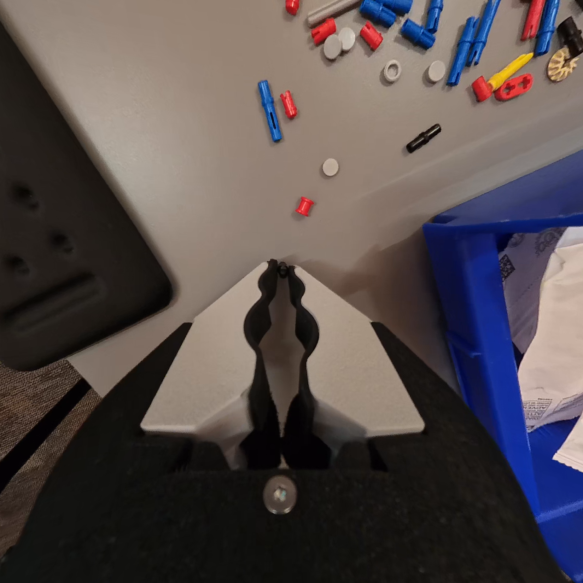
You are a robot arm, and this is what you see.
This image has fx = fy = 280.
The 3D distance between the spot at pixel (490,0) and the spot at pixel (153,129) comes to 0.158 m.
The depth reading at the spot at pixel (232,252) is 0.156 m.
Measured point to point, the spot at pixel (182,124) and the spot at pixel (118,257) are 0.069 m apart.
